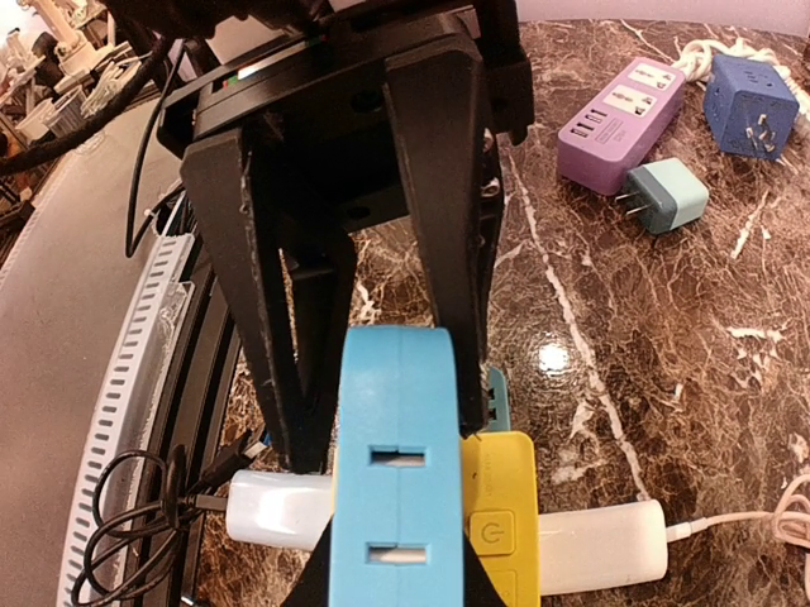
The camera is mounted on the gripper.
Taking the point where the gripper's fingers meet when closed as the origin, give the x, y, z location of the dark-blue cube plug in metres along the camera axes, x forward, y right, z up.

[0.136, 0.270, 0.183]

what's the x/y/z offset of the purple power strip from the fingertips in metres? camera axes: x forward, y right, z up

[0.154, 0.142, 0.162]

